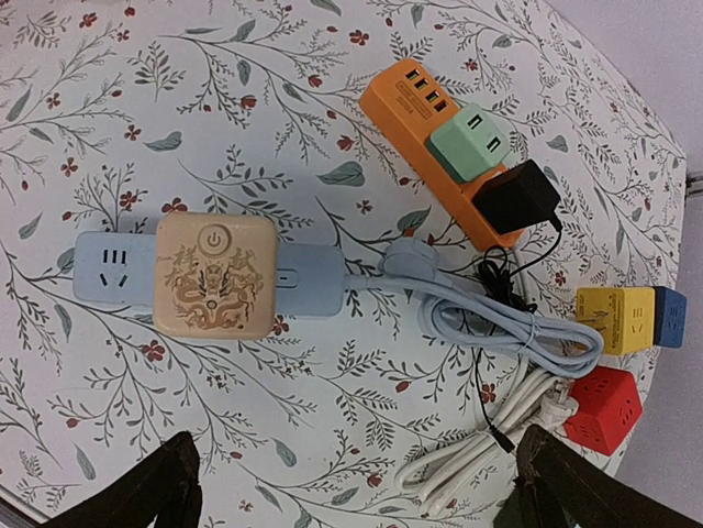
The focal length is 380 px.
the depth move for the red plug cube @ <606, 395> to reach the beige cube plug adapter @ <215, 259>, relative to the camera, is closer
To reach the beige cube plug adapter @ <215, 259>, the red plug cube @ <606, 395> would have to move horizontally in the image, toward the left.
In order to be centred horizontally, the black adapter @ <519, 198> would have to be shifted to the left.
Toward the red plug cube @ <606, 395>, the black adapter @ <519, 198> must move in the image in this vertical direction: down.
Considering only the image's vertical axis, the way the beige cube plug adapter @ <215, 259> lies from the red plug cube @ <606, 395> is up.
